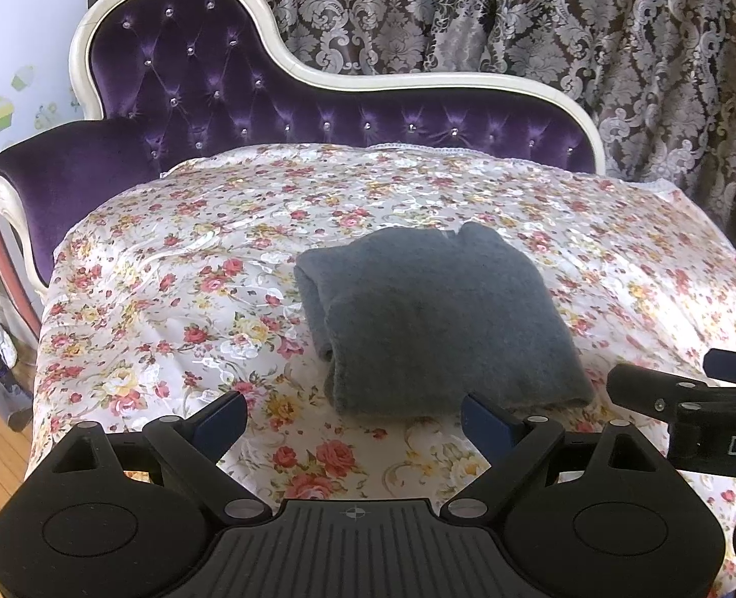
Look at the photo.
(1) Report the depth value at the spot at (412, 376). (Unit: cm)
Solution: 21.5 cm
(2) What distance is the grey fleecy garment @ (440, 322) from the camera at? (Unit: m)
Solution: 0.244 m
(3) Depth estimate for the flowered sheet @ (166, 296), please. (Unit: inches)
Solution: 13.6 in
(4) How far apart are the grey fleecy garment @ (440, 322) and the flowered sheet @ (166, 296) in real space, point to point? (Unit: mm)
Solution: 271 mm
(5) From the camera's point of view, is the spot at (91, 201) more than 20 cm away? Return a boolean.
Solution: True
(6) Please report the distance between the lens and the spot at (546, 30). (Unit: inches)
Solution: 23.7 in
